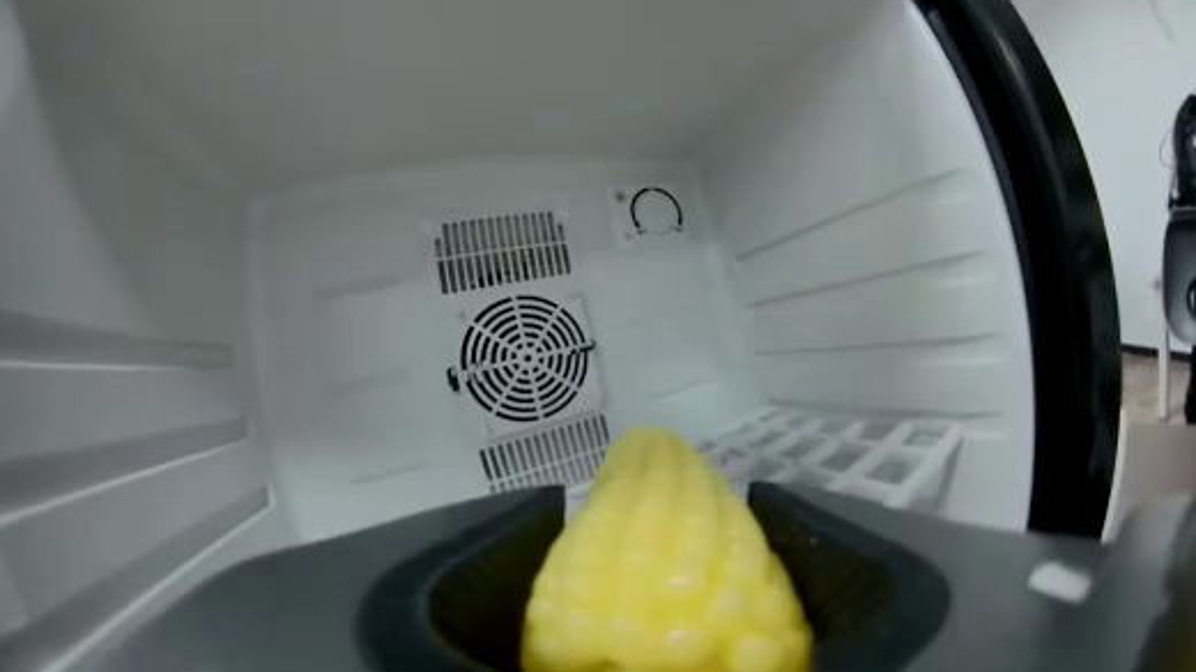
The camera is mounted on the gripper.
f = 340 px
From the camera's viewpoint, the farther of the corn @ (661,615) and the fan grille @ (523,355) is the fan grille.
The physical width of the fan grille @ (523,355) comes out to 8.5 cm.
